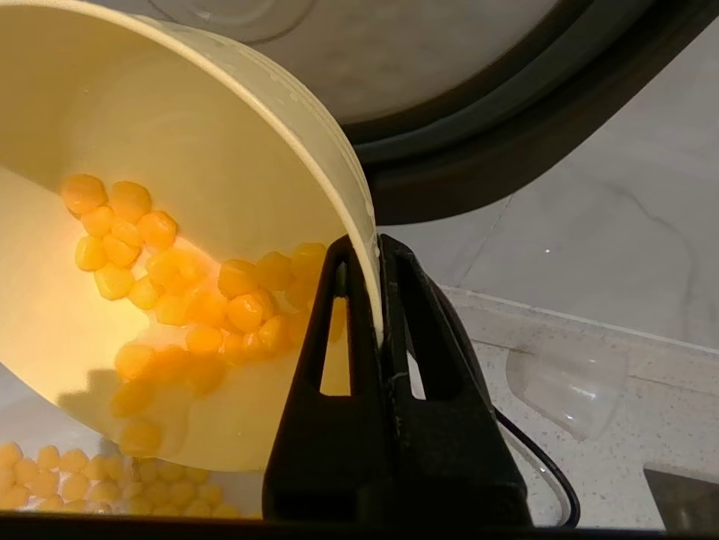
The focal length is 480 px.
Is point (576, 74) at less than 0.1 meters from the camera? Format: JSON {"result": false}
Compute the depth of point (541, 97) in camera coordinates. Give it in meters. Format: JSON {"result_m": 0.154}
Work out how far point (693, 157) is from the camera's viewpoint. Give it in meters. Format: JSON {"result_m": 0.335}
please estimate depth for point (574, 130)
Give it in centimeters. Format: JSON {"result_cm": 15.9}
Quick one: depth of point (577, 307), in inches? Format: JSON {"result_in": 16.6}
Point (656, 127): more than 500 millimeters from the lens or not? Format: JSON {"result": false}
